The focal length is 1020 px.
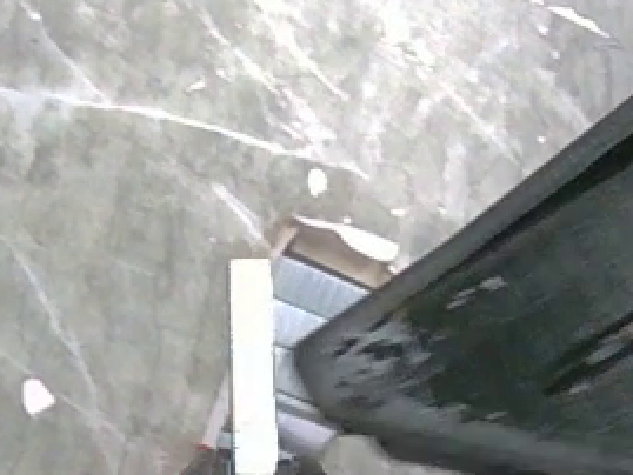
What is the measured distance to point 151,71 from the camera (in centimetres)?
30.6

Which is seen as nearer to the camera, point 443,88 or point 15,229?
point 15,229

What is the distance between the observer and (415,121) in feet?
1.096

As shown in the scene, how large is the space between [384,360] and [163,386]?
0.563ft

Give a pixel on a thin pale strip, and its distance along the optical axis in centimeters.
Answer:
[250,431], 13.7 centimeters

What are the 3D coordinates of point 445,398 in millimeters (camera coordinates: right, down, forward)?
(17, 22, 137)

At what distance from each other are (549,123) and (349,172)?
0.075 metres

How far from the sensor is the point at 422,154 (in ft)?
1.096

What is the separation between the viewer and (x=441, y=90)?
0.338 m

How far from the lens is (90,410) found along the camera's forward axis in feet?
0.960

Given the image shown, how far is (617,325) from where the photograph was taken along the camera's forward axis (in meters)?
0.133

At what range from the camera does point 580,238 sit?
0.448 feet

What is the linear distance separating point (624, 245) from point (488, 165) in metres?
0.210

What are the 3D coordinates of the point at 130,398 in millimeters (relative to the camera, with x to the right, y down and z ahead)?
(-55, 48, 297)

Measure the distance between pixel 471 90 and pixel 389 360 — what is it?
0.705 ft

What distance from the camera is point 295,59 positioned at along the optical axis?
0.321 metres
